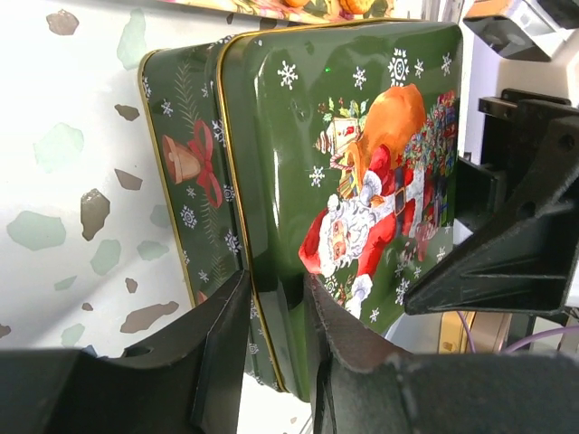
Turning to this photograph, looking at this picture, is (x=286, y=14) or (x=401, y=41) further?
(x=286, y=14)

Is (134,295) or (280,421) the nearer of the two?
(134,295)

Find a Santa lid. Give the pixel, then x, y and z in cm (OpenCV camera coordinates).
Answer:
[362, 181], at (3.0, -1.7, 15.8)

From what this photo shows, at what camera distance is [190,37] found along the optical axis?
0.153 meters

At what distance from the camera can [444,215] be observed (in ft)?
0.771

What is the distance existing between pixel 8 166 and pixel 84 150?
2.4cm

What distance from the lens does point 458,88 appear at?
21.1cm

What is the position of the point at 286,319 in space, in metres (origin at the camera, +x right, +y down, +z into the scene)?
(-0.004, 0.041, 0.144)

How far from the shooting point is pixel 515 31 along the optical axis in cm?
17.9

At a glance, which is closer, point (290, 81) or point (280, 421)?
point (290, 81)

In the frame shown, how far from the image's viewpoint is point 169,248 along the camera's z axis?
169 mm

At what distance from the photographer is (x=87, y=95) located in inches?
4.92

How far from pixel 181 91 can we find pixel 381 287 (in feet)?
0.453

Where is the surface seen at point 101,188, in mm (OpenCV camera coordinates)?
(-76, -12, 137)

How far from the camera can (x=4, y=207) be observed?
112mm

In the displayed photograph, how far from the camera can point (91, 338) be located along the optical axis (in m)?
0.146

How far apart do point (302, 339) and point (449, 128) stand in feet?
0.500

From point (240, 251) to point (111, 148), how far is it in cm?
6.4
